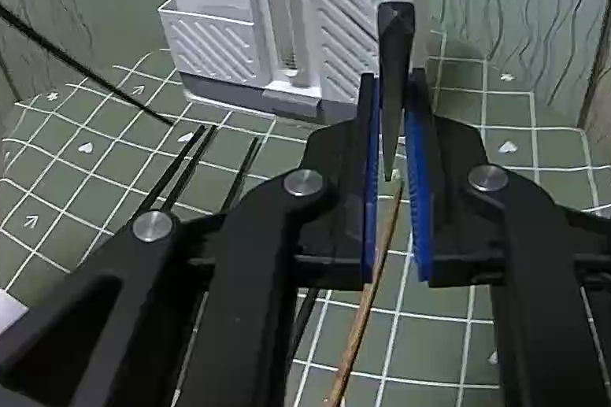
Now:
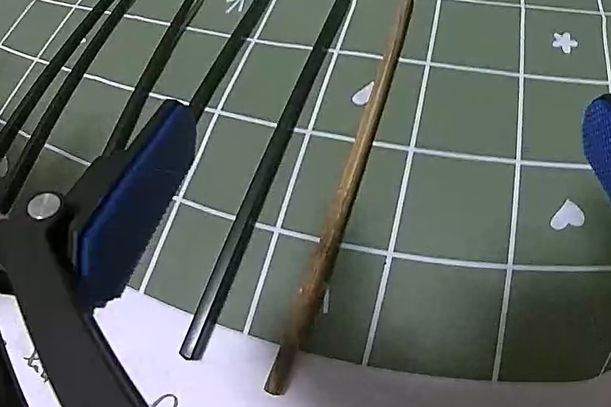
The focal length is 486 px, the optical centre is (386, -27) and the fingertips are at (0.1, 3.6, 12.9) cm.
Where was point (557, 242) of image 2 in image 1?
[492, 371]
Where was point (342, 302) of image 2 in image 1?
out of view
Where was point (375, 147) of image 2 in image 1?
[372, 312]
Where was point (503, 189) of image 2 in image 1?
[459, 338]
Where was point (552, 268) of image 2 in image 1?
[488, 386]
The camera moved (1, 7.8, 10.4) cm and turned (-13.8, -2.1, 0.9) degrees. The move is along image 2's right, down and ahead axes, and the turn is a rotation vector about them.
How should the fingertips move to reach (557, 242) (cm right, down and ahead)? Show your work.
Match in image 1: (492, 371)
Lens distortion: too large to triangulate
Estimated depth ≈ 16.8 cm
Right of the camera ≈ 7.0 cm
Down from the camera ≈ 11.1 cm
From the fingertips = (right, down, depth) − fingertips = (7.0, 11.1, 16.8) − (0.1, 3.6, 12.9) = (6.9, 7.5, 3.9) cm
Would closing now pinch that exact spot? no
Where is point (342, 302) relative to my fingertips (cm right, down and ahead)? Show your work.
Match in image 1: out of view, so can't triangulate
Estimated depth ≈ 15.7 cm
Right of the camera ≈ -1.7 cm
Down from the camera ≈ 12.9 cm
From the fingertips = (right, down, depth) − fingertips = (-1.7, 12.9, 15.7) − (0.1, 3.6, 12.9) = (-1.8, 9.3, 2.8) cm
Would closing now pinch that exact spot? no
